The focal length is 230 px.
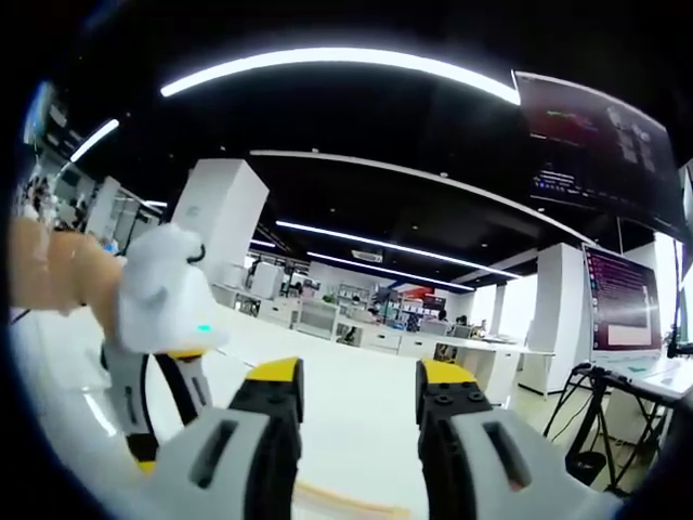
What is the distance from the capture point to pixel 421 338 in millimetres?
2292

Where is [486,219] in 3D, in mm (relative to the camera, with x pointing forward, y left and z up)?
(3175, -1992, 684)

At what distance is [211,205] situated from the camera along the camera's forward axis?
8.638 feet

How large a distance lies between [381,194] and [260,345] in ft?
10.02

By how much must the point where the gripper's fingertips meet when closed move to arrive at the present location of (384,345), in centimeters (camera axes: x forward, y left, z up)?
(205.5, -23.3, -77.1)

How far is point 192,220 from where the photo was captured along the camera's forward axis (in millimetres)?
2599

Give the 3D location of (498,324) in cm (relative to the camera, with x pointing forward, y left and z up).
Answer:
(439.4, -314.8, -141.0)

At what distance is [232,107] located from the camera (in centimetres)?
198.2

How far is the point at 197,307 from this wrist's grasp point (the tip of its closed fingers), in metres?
0.11

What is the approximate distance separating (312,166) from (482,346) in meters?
3.33

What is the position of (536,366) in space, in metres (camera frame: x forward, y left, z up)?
(2.586, -2.850, -1.686)

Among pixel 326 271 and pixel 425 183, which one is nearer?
pixel 425 183

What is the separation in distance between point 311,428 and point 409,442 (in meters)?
0.15

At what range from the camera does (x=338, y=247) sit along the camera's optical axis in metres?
4.62

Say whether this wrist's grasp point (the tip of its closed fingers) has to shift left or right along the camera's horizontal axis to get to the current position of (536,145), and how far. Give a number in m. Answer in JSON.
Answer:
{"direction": "right", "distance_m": 0.363}

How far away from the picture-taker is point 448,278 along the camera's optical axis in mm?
4714

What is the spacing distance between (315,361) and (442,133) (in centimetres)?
240.6

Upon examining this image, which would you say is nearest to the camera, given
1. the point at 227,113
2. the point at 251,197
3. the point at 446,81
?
the point at 446,81

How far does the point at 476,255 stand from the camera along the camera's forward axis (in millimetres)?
4468

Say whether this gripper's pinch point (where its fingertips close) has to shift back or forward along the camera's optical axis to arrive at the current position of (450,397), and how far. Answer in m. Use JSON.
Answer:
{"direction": "back", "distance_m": 0.059}

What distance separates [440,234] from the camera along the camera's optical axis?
403.7 cm

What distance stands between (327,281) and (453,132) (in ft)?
11.82

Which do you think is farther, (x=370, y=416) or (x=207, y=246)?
(x=207, y=246)

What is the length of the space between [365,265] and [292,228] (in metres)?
1.74

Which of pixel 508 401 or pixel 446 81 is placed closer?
pixel 446 81

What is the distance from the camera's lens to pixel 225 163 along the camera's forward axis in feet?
9.13

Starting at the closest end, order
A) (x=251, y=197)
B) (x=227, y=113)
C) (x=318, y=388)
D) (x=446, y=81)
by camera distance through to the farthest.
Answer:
(x=318, y=388) < (x=446, y=81) < (x=227, y=113) < (x=251, y=197)
